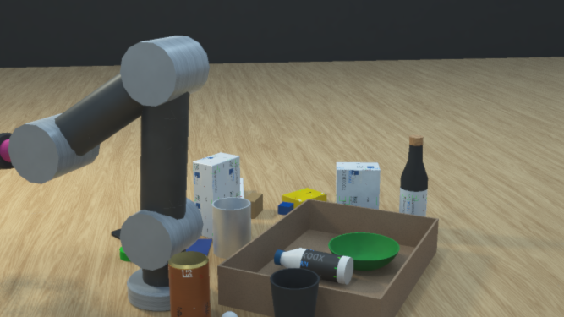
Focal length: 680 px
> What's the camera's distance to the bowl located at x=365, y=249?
1.42 m
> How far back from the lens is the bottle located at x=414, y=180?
1.47 m
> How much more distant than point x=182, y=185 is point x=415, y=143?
0.28 m
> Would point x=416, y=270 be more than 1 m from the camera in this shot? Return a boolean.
true
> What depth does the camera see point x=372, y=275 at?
1.33 m
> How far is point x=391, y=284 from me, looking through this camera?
1.13 m
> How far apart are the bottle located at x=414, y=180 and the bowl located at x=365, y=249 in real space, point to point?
0.19 m
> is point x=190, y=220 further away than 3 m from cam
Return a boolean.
false
